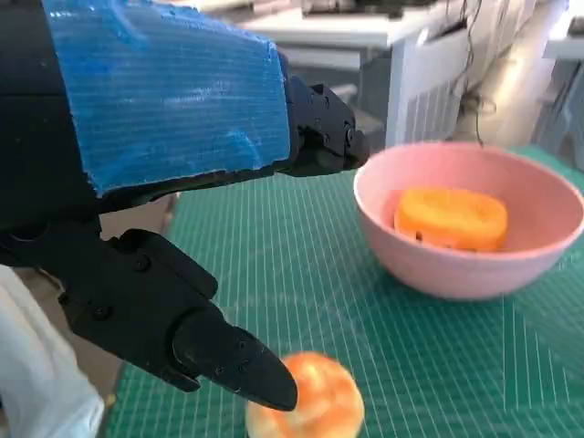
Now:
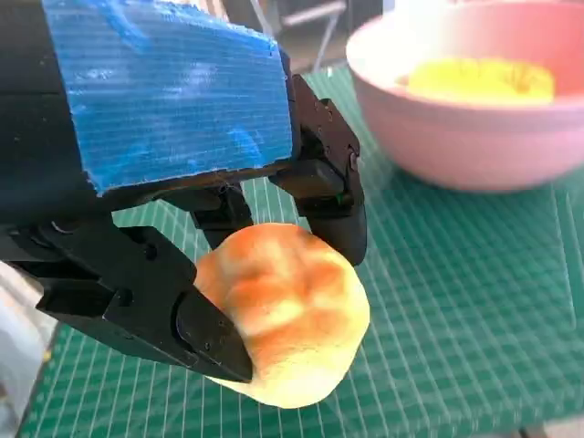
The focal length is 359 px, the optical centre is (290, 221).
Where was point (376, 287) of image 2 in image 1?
[363, 367]
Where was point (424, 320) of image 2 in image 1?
[397, 398]
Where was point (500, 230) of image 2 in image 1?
[460, 329]
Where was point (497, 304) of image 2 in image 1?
[451, 389]
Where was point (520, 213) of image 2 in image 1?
[476, 316]
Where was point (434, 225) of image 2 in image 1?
[411, 320]
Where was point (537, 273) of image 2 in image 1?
[482, 368]
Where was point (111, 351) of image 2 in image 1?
[162, 401]
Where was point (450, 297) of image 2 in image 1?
[417, 381]
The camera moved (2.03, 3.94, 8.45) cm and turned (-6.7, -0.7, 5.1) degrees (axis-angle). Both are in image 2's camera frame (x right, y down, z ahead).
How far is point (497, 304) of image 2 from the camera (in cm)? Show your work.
Same point in image 1: (451, 389)
Lens distortion: small
Corrected for the turn = (451, 389) rotated by (6.7, 0.7, -5.1) degrees = (461, 327)
Disparity in x = 461 - 497 = -36 px
Pixels from centre = 461 - 290 = 171 px
Depth = (focal length × move right - pixels from centre × move ahead) / disparity = (359 × 2.03 - 171 × 8.45) / (-36) = (728.77 - 1444.95) / (-36) = -716.18 / (-36) = 19.9 cm
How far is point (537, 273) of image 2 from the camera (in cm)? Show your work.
Same point in image 1: (482, 368)
Lens distortion: small
Corrected for the turn = (482, 368) rotated by (6.7, 0.7, -5.1) degrees = (491, 305)
Disparity in x = 491 - 537 = -46 px
Pixels from centre = 491 - 290 = 201 px
Depth = (focal length × move right - pixels from centre × move ahead) / disparity = (359 × 2.03 - 201 × 8.45) / (-46) = (728.77 - 1698.45) / (-46) = -969.68 / (-46) = 21.1 cm
